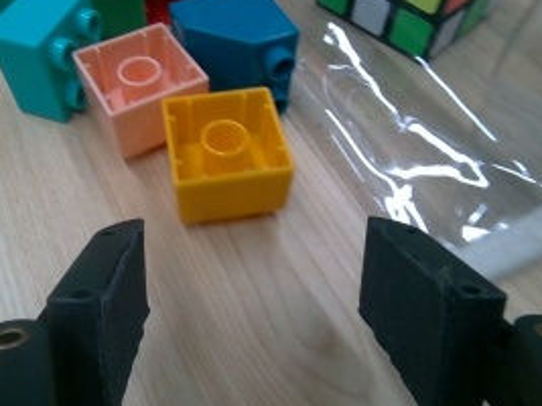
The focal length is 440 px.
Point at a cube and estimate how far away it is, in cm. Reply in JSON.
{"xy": [230, 153], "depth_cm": 10.9}
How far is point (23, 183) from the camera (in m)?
0.140
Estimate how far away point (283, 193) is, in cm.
11.9
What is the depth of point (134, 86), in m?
0.132
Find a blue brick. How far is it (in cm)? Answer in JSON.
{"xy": [47, 25], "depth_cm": 13.3}
